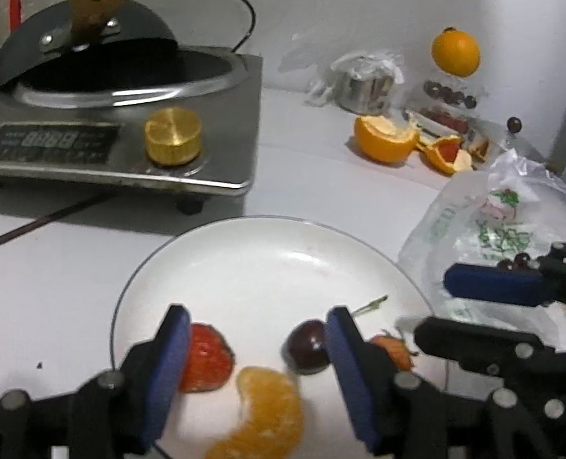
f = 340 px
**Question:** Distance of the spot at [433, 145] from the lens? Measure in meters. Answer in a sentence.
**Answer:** I'd say 0.469 meters.

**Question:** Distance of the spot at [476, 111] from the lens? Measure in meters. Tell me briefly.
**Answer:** Roughly 0.556 meters.

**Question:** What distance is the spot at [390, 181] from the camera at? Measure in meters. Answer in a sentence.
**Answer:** It's about 0.400 meters away.

